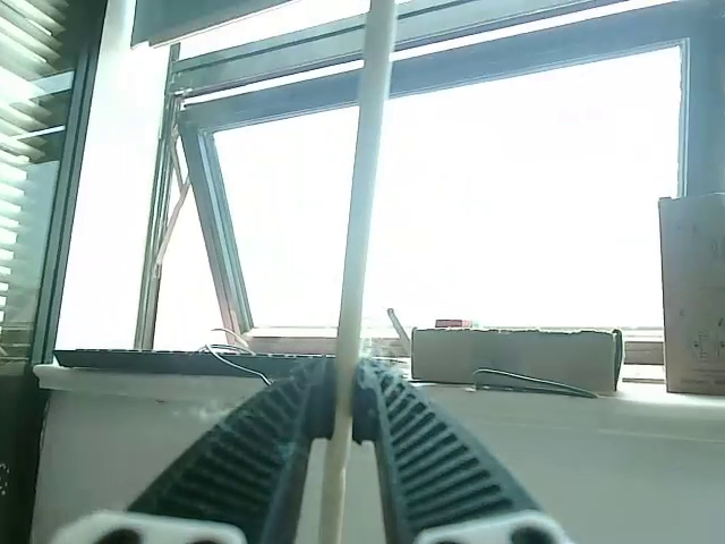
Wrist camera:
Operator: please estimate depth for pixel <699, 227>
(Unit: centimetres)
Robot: It's roughly 48.5 cm from the lens.
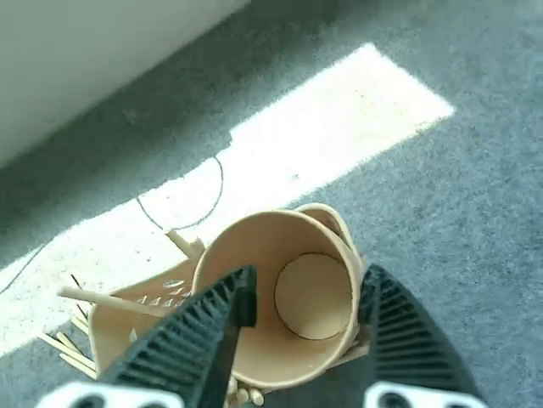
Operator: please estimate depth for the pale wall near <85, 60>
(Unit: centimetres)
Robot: It's roughly 41.5 cm from the lens.
